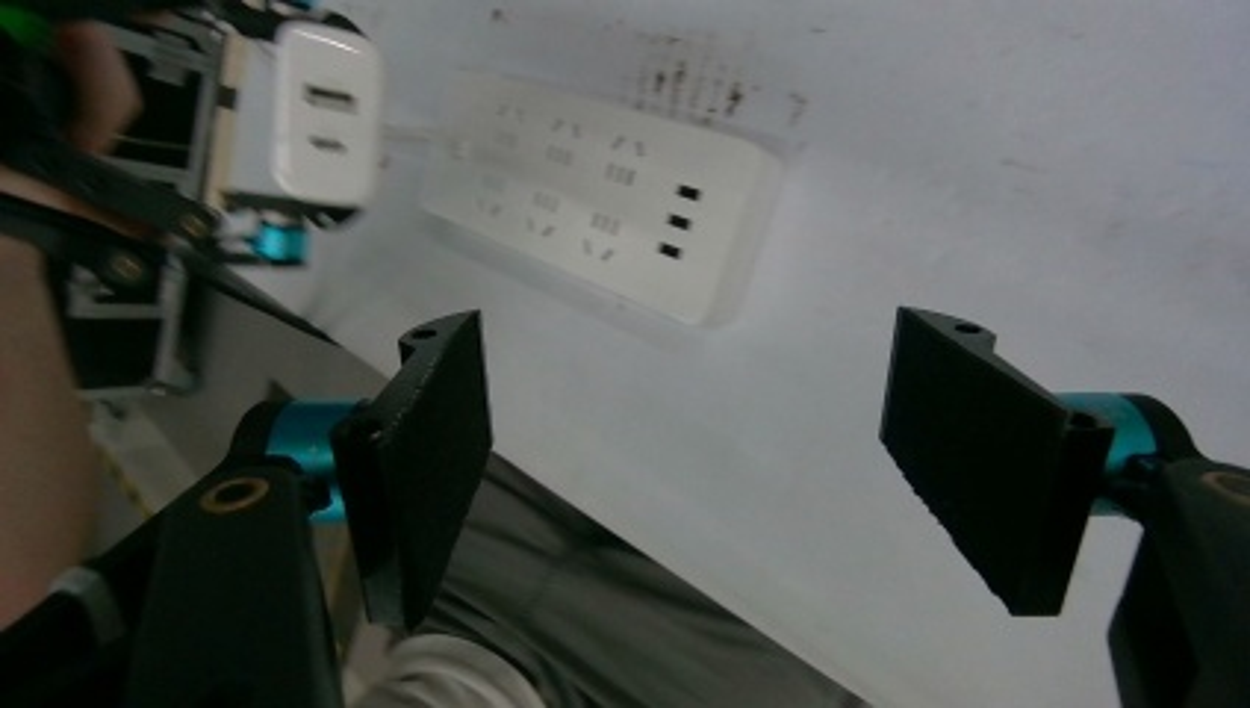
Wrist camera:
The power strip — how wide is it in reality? 8.5cm
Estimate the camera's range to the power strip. 31.6cm
